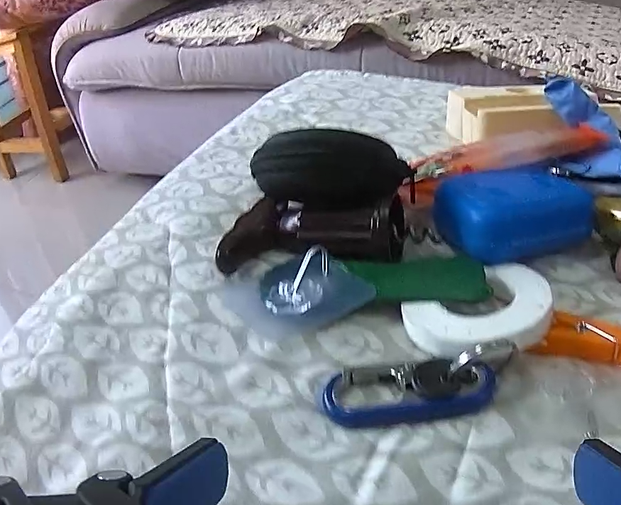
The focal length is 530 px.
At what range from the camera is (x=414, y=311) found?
0.21m

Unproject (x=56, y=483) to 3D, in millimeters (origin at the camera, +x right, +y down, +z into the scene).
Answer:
(-99, 81, 168)

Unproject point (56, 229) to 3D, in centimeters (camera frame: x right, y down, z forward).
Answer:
(-62.4, -7.0, 118.8)

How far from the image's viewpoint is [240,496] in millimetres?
160

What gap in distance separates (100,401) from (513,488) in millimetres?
161

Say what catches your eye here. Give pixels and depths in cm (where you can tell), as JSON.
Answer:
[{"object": "blue oval carabiner keyring", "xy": [409, 392]}, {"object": "orange stick", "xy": [514, 147], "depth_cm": 26.7}]

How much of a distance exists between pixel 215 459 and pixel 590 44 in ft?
2.79

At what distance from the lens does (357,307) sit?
22.7 centimetres

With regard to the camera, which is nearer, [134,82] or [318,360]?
[318,360]

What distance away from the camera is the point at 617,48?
2.328 ft

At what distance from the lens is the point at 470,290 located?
0.688 feet

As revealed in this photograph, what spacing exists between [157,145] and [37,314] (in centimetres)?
89.7

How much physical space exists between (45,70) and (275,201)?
1.29 metres

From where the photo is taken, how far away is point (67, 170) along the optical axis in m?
1.37

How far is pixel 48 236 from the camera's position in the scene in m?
1.18

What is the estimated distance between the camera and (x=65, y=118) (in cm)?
131.0

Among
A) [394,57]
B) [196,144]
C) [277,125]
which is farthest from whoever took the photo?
[196,144]

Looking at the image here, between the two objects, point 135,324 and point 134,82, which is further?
point 134,82
